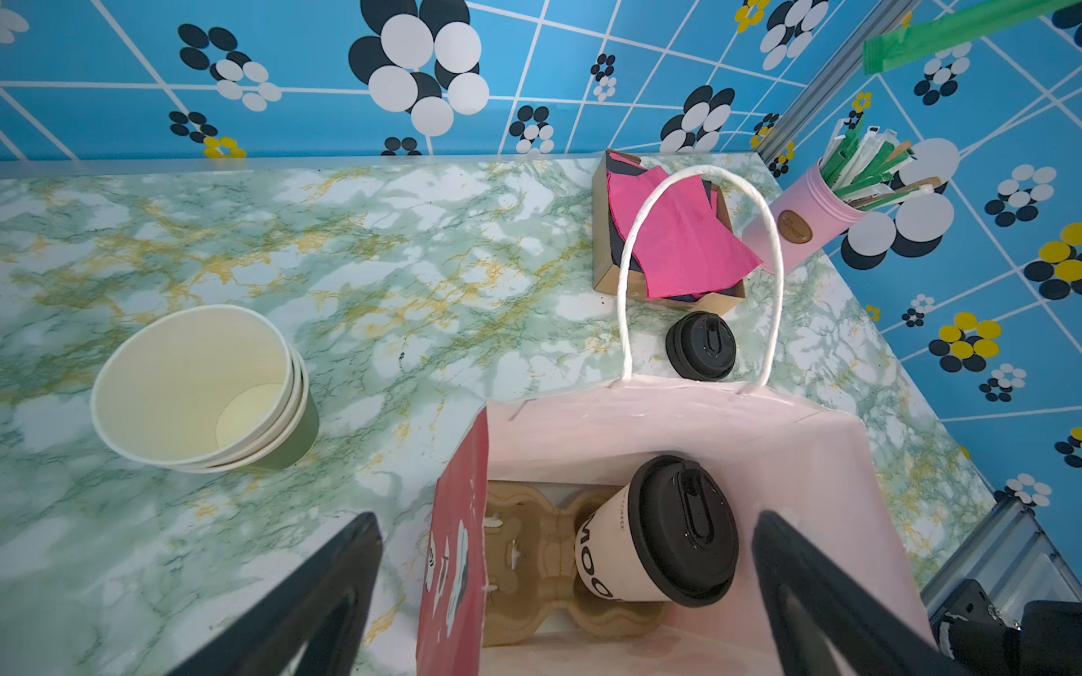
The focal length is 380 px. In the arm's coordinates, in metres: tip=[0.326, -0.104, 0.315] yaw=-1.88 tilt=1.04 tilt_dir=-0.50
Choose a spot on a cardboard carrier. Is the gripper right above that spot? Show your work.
Cardboard carrier: at (526, 544)
Spot straight below the gripper: (455, 551)
Offset right in the image ~ 0.060 m
Offset up in the image ~ 0.005 m
Image right, in the arm's axes = (cos(yaw), sin(yaw)) = (cos(-1.88), sin(-1.88)) = (-0.304, -0.953)
Image up, in the arm's axes = (-sin(yaw), cos(yaw)) = (0.953, -0.304)
Move = offset right * image right + offset up * image up = 0.060 * (-0.304, -0.953) + 0.005 * (0.953, -0.304) = (-0.013, -0.059) m
Target = tip + move = (0.326, -0.104) + (-0.013, -0.059) = (0.313, -0.163) m
Length of the move = sqrt((-0.013)**2 + (-0.059)**2) = 0.060 m
Lined up (within 0.02 m)? 0.060 >= 0.02, so no
